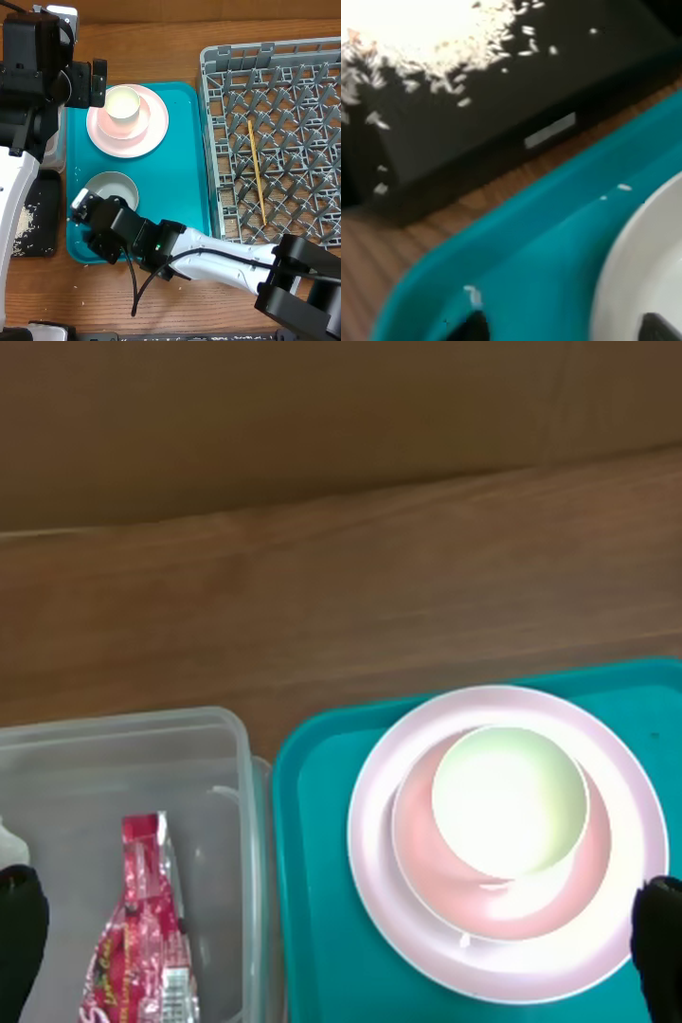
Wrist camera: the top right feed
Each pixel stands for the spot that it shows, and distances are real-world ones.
measured distance pixel (424, 49) to pixel (507, 300): 5.3 in
camera-to-pixel (507, 300) distance: 6.1 in
est. distance pixel (598, 186) to pixel (667, 79): 2.3 in
farthest of pixel (586, 121) and pixel (634, 37): pixel (634, 37)
pixel (598, 186) camera depth: 6.4 in
3D distance between pixel (586, 144) and pixel (586, 121): 0.5 in
